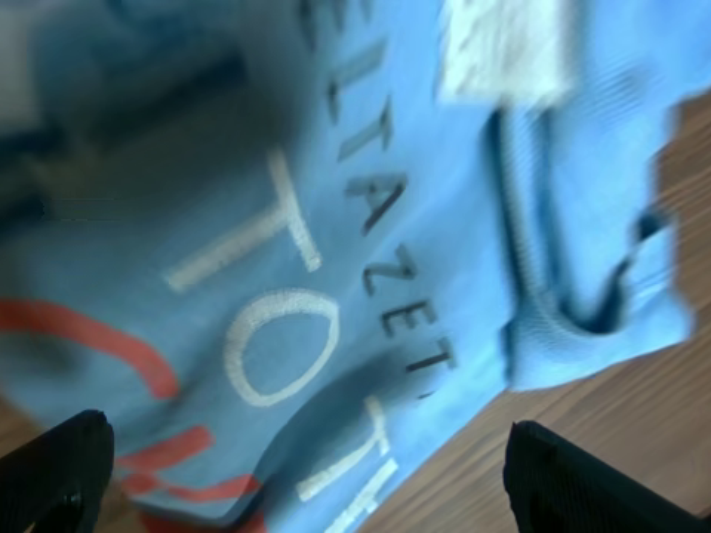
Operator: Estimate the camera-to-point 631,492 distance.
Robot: 6.8 cm
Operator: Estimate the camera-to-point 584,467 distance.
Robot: 7.5 cm
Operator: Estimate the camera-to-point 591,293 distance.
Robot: 20.0 cm
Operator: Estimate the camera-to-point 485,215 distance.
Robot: 17.4 cm
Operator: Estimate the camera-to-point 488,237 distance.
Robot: 17.8 cm
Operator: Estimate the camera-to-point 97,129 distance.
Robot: 11.2 cm
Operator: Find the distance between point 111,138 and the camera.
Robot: 11.3 cm
